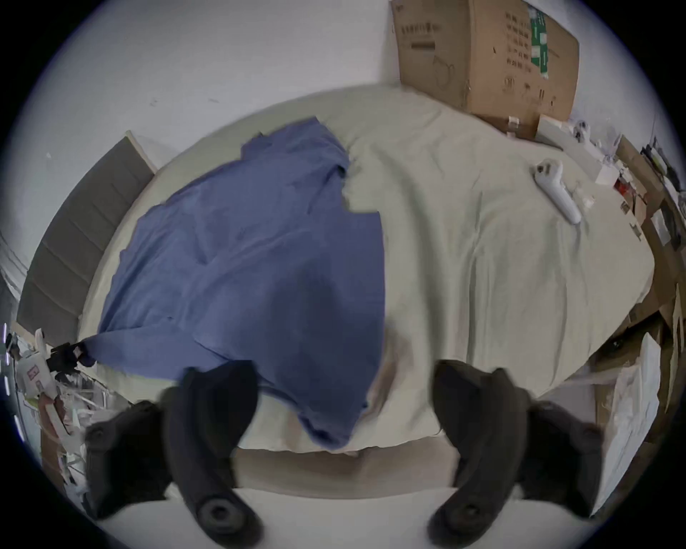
deeper object, the spot at pixel (427, 282) vs the spot at pixel (248, 209): the spot at pixel (248, 209)
estimated depth of the spot at pixel (382, 304): 164 millimetres
the spot at pixel (344, 156) observed depth: 270 millimetres
the spot at pixel (410, 250) depth from viewpoint: 187 millimetres
depth reading for the spot at pixel (350, 361): 147 millimetres
the spot at pixel (270, 120) observed depth: 528 millimetres
d(the spot at pixel (270, 120), the spot at pixel (427, 282)): 714 millimetres
measured distance the spot at pixel (382, 304) to the spot at pixel (344, 156): 228 millimetres
